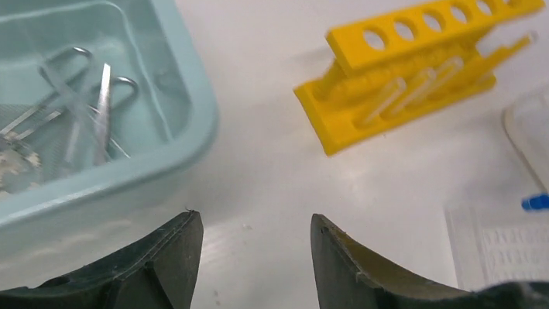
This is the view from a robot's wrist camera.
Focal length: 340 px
Hey, is the yellow test-tube rack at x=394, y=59 within 11 cm of your fingertips right now? Reply YES or NO.
NO
